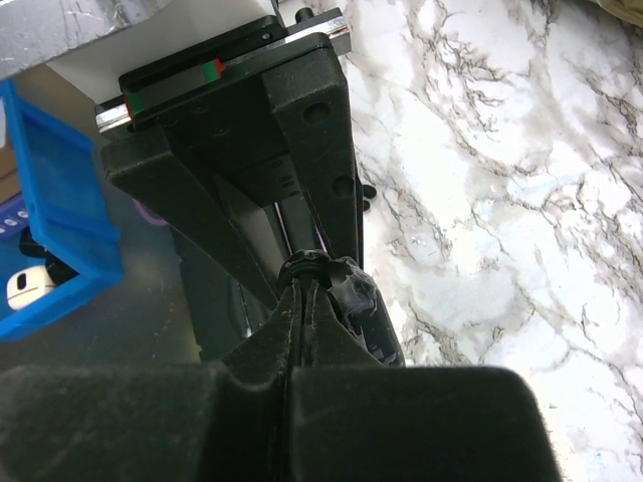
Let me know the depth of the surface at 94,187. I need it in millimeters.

~473 mm

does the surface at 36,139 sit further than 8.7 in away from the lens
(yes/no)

yes

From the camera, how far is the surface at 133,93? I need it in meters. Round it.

~0.11 m

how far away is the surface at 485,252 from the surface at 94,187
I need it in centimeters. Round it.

~45 cm

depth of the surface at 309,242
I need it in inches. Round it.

~16 in

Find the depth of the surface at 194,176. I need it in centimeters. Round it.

~12 cm

